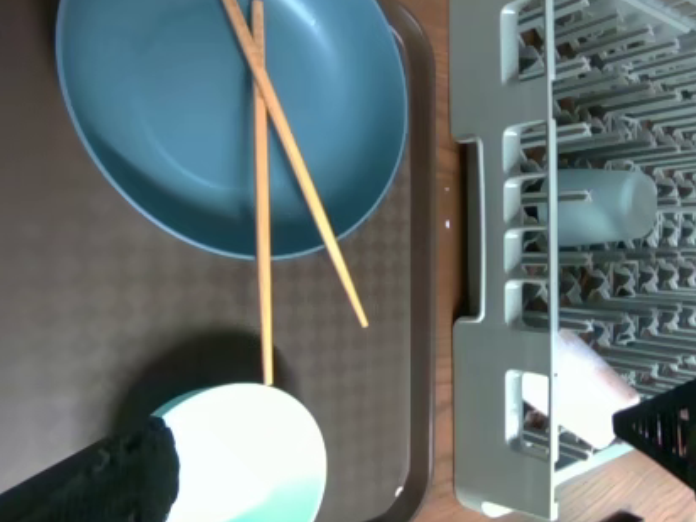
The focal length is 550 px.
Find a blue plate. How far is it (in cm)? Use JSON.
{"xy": [152, 71], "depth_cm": 31.2}
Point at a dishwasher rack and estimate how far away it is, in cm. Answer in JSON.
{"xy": [615, 73], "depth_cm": 58.7}
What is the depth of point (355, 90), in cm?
37.8
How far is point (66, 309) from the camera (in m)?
0.29
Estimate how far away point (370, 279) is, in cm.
41.5
